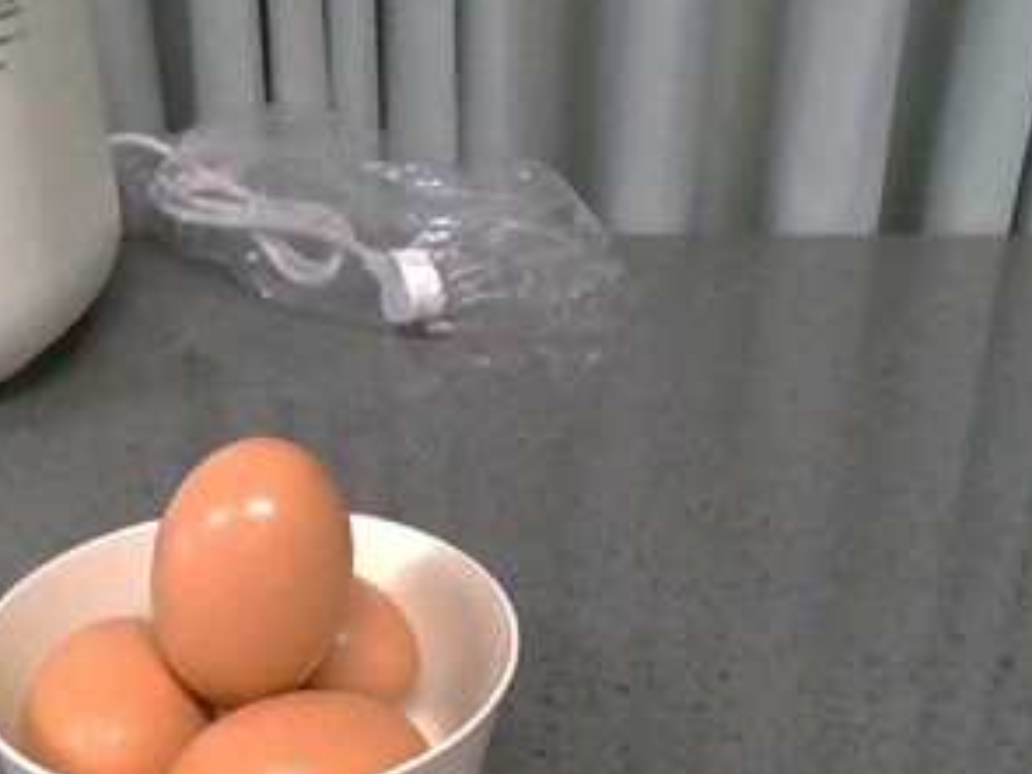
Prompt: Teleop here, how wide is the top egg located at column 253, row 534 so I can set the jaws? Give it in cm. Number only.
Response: 4.1

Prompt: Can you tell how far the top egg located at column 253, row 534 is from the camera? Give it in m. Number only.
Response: 0.280

